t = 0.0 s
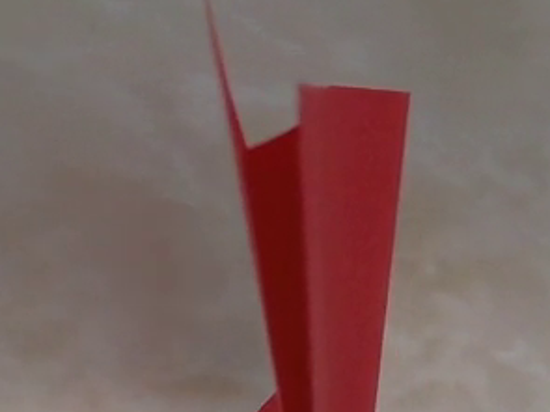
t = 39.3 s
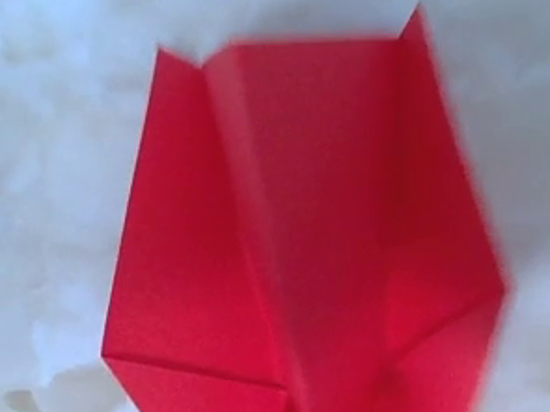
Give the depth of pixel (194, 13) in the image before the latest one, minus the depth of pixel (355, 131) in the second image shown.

-3.8cm

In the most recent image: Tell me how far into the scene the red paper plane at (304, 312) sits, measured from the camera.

18.2cm

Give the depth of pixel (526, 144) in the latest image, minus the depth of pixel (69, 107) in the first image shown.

6.8cm

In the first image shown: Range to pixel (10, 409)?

14.4cm

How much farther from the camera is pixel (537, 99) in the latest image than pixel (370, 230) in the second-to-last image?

3.9cm

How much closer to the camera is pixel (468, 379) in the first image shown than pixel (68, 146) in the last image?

4.7cm

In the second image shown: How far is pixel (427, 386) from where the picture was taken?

18.4cm

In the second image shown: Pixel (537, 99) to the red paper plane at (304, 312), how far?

9.9cm

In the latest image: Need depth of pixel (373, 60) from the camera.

20.8cm

